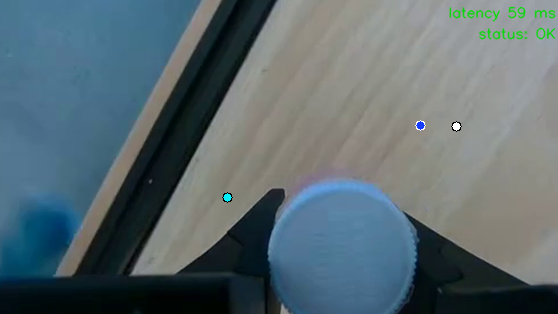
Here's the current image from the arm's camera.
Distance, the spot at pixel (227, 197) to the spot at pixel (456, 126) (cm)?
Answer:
Roughly 9 cm.
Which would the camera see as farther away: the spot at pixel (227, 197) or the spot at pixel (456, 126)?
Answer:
The spot at pixel (227, 197).
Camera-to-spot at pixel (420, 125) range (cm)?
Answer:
Roughly 13 cm.
